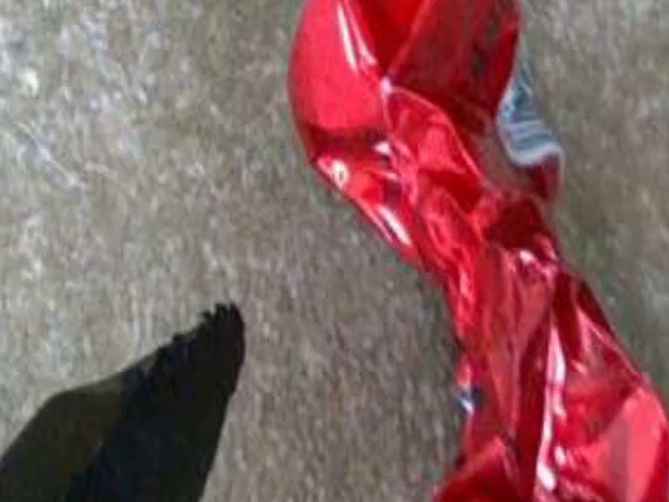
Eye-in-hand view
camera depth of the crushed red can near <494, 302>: 14cm
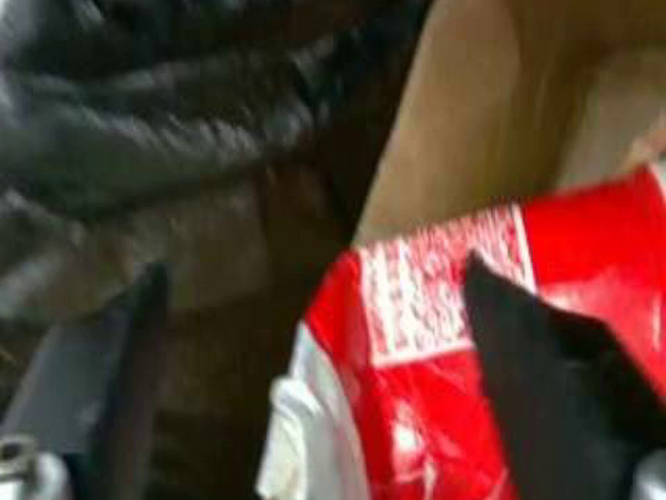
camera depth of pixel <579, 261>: 16cm
